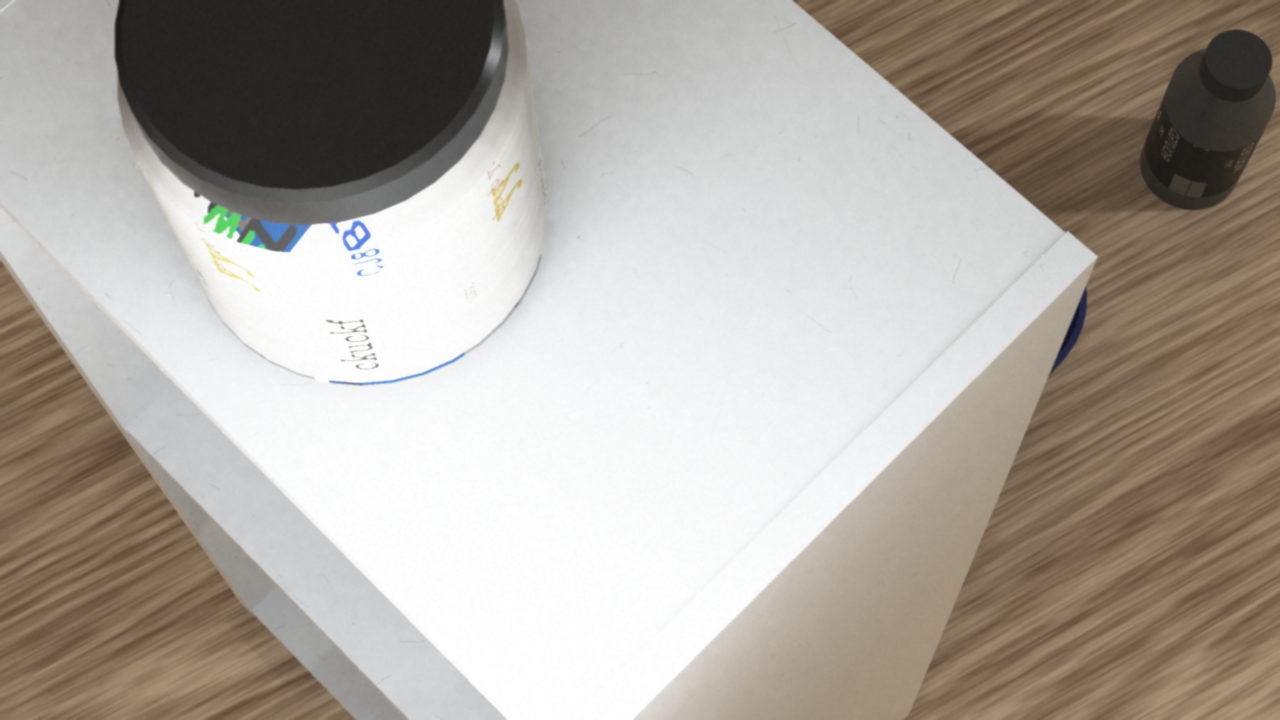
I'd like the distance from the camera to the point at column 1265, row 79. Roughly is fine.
105 centimetres

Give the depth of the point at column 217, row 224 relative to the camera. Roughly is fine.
48 centimetres

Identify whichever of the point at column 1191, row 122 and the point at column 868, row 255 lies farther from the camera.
The point at column 1191, row 122

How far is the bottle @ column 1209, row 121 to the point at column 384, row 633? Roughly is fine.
48 centimetres

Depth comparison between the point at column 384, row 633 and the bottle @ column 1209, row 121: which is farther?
The bottle @ column 1209, row 121

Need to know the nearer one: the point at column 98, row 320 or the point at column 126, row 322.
The point at column 126, row 322

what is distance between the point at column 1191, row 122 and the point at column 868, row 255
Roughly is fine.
55 centimetres

